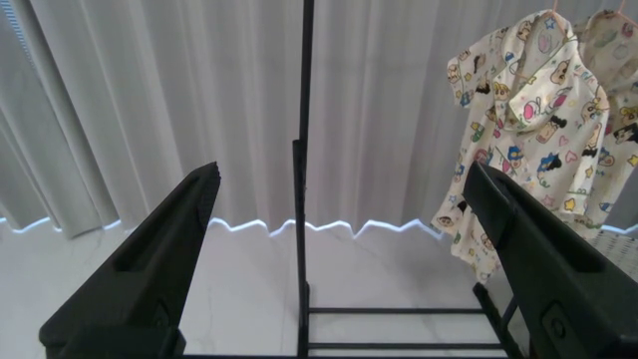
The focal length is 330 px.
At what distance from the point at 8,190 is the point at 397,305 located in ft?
6.165

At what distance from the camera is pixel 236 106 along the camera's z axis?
134.2cm

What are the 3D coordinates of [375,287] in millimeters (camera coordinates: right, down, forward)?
(237, 451, 1365)

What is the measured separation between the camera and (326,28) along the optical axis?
1.201m

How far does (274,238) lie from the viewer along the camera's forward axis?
5.256ft

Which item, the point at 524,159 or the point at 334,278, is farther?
the point at 334,278

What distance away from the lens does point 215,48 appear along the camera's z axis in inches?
47.82

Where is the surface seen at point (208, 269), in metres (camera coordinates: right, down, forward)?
(-0.489, 0.393, 1.424)

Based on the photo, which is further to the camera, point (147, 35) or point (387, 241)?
point (387, 241)

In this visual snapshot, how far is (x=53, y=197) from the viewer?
4.759ft

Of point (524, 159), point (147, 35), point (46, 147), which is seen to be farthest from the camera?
point (46, 147)

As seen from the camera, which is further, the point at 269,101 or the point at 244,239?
the point at 244,239

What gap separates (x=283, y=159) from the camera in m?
1.490

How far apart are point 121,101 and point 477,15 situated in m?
1.401

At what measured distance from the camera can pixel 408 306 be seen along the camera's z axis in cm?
128.7

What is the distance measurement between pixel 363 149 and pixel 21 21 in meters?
1.380

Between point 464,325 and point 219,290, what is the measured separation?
0.971 metres

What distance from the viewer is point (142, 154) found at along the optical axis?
140.6cm

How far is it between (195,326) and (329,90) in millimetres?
1051

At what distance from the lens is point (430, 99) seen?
4.448ft

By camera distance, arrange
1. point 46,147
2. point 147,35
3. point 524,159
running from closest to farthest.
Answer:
point 524,159 < point 147,35 < point 46,147

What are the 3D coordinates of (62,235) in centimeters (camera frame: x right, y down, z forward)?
(-127.2, 27.0, 156.7)

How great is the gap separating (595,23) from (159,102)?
1.388 m
